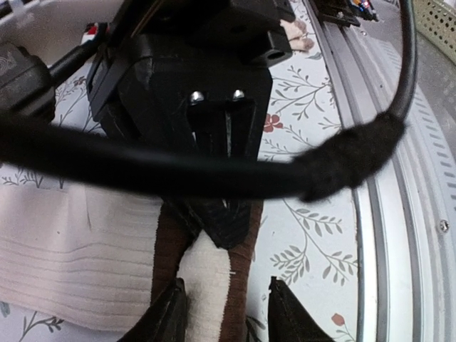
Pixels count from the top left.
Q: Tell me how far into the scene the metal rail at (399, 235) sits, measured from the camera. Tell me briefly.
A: About 0.127 m from the camera.
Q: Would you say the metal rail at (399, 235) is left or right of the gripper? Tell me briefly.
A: The metal rail at (399, 235)? right.
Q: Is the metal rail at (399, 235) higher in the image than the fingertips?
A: Yes.
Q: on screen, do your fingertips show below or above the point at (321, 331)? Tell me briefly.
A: In the image, the fingertips are above the point at (321, 331).
